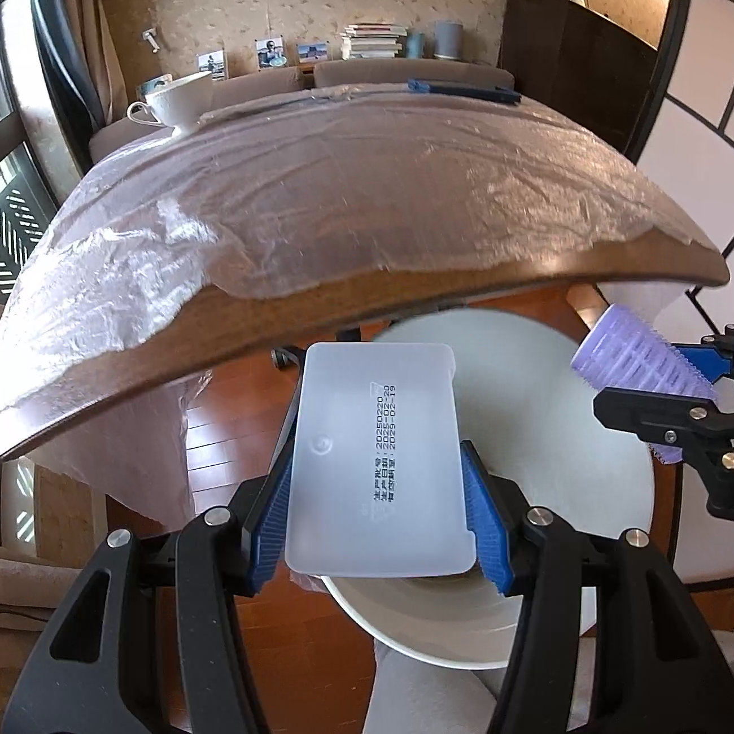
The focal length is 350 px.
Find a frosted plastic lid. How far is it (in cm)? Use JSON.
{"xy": [378, 490], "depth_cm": 9.1}
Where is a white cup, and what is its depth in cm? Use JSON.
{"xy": [177, 105], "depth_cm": 25.1}
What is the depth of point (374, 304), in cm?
15.3
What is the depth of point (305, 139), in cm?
25.3
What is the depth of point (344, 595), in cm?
16.6
